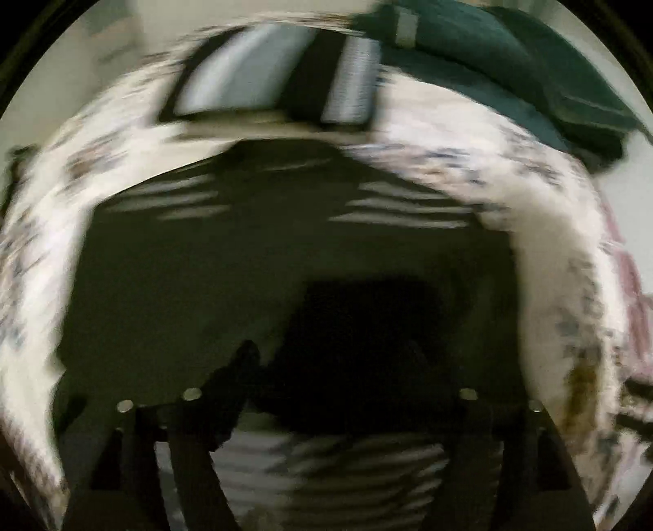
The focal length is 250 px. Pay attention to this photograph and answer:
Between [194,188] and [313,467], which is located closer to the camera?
[313,467]

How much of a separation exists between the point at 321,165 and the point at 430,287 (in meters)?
0.167

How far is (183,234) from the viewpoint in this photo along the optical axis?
207 mm

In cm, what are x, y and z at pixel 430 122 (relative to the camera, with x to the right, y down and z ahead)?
(16.0, -23.9, 31.2)

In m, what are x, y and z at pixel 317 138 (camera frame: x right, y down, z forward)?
(-0.013, -0.161, 0.260)

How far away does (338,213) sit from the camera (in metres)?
0.225

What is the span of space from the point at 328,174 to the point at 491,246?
0.194 metres

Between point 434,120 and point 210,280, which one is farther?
point 434,120

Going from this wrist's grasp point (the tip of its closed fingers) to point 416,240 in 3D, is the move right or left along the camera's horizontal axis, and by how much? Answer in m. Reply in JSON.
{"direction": "right", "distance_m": 0.082}

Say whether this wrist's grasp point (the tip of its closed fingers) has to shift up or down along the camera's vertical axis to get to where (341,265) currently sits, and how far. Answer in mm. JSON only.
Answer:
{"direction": "up", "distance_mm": 42}

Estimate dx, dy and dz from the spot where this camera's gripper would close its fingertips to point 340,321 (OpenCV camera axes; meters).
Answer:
(0.010, 0.002, 0.057)

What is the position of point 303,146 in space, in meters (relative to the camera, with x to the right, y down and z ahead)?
(-0.029, -0.145, 0.255)

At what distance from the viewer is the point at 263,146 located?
0.817 ft

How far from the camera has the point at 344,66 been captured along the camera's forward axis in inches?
8.41

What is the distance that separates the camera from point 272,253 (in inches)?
8.10

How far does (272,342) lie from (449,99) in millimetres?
525

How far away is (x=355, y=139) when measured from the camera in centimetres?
26.6

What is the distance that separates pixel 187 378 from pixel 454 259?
0.846 feet

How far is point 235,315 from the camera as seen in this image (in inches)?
7.25

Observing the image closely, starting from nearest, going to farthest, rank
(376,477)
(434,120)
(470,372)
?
(376,477)
(470,372)
(434,120)

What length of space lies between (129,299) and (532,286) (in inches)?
16.99

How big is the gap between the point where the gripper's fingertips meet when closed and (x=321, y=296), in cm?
6.6

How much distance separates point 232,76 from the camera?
0.204 metres

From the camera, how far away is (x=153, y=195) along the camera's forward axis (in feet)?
0.725

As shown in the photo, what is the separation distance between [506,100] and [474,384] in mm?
560

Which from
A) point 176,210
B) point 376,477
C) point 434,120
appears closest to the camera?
point 376,477

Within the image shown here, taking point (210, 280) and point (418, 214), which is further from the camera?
point (418, 214)
